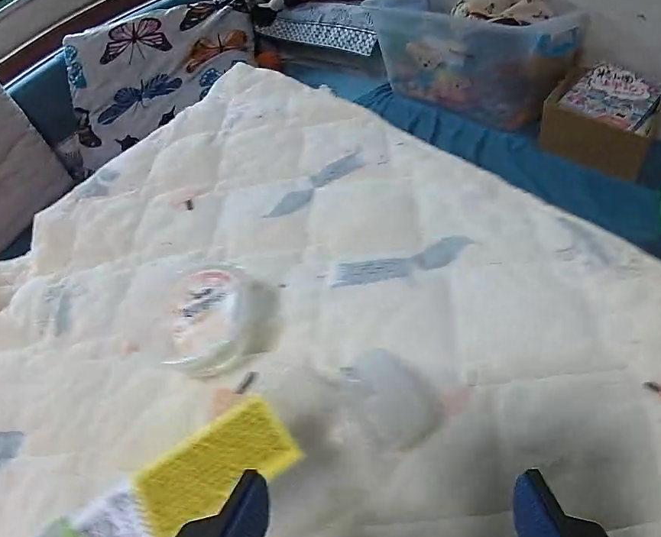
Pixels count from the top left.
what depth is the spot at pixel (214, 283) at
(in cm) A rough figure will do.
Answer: ~25 cm
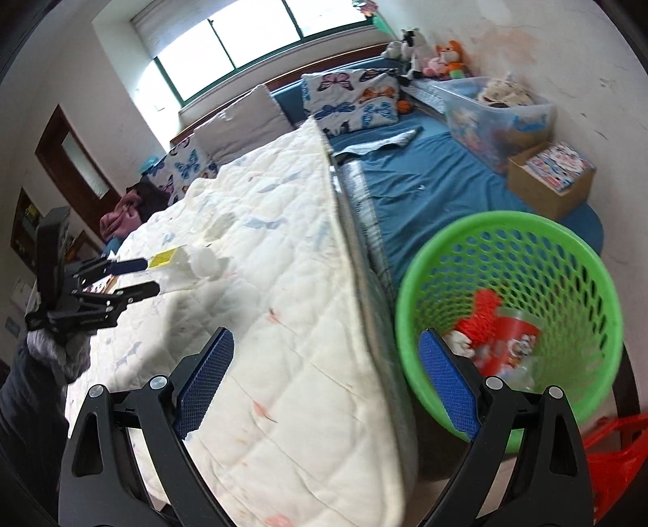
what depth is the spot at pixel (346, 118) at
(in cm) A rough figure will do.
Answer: ~125 cm
